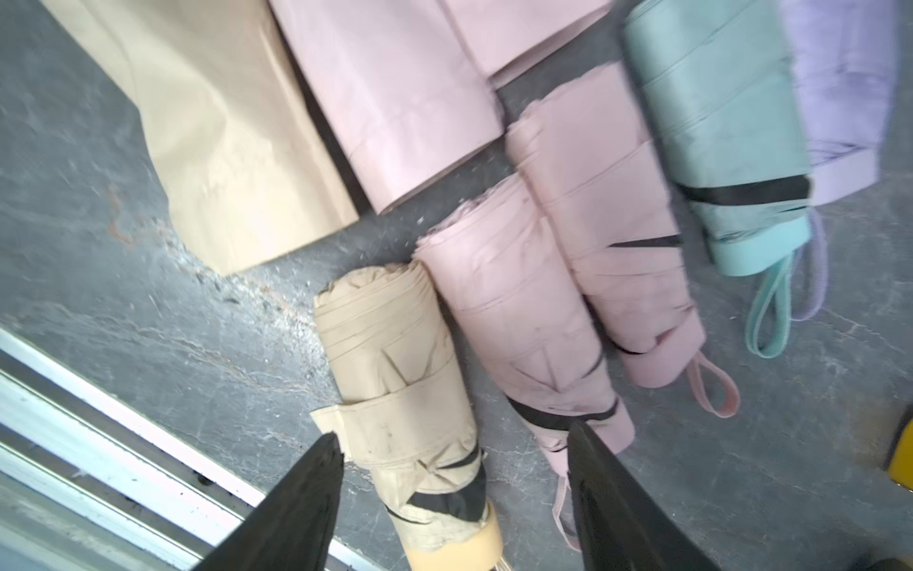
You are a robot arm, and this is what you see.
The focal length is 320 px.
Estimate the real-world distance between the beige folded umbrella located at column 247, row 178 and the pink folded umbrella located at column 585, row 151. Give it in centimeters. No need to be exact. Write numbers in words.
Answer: fifteen centimetres
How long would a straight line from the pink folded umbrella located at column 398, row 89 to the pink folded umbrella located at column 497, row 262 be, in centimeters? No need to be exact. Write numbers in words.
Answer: eight centimetres
